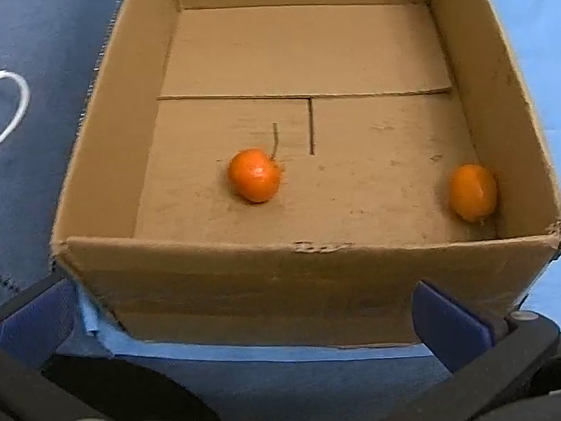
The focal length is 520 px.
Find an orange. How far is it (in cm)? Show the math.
Position in the image: (471, 188)
Opposite edges: (472, 163), (472, 222)
Apparent size = 222 − 163 = 59 px
Physical size ≈ 4.1 cm
Depth = focal length × physical size ÷ apparent size = 520 × 4.1 ÷ 59 = 36.1 cm
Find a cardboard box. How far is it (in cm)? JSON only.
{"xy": [359, 36], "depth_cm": 49.2}
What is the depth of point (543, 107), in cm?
44.6
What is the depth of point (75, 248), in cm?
26.7
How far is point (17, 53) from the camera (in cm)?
36.9
